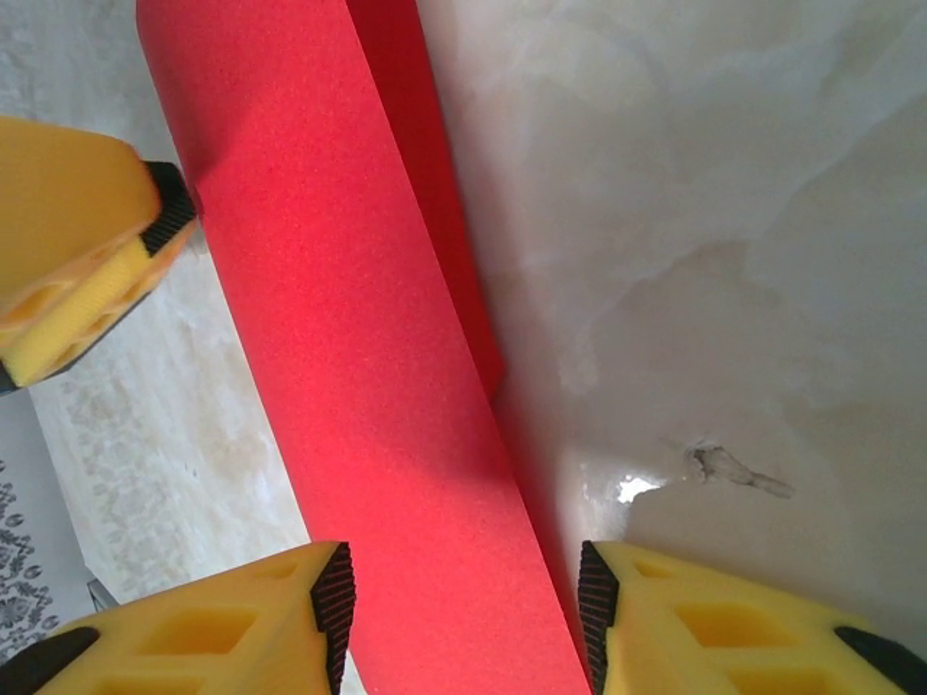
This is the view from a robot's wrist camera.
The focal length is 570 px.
<question>In this image, is the small scuff at x=710, y=459 less than 20mm from the tips of the fingers?</question>
<answer>no</answer>
<question>For the red paper sheet at x=333, y=281, what's the left/right correction for the gripper (mm)? Just the number. Positive means right.</question>
<answer>-27</answer>
<question>Homework: in the wrist camera image, how far above or below the gripper axis is the red paper sheet at x=333, y=281 (mm)? Just the number. Count up as positive.</question>
<answer>35</answer>
